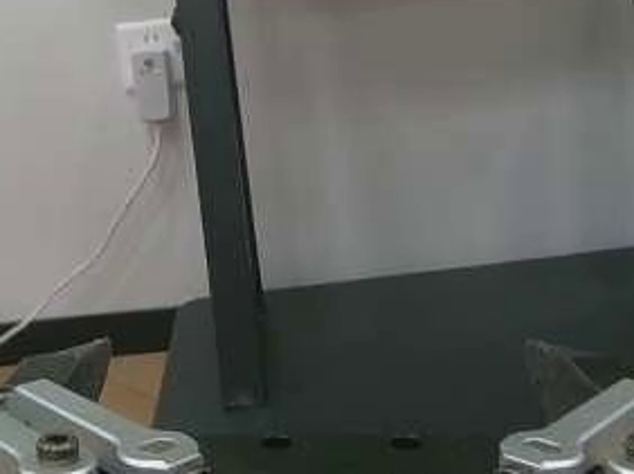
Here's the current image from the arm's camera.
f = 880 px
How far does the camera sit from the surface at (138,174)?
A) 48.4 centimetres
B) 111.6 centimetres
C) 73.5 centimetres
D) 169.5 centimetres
B
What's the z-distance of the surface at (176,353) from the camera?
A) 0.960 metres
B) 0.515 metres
A
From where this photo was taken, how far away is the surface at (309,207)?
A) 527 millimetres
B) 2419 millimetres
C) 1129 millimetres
C
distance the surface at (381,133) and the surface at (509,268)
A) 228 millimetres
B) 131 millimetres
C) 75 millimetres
A
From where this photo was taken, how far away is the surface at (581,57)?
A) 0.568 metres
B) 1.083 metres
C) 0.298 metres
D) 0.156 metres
B
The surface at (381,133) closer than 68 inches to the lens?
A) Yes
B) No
A
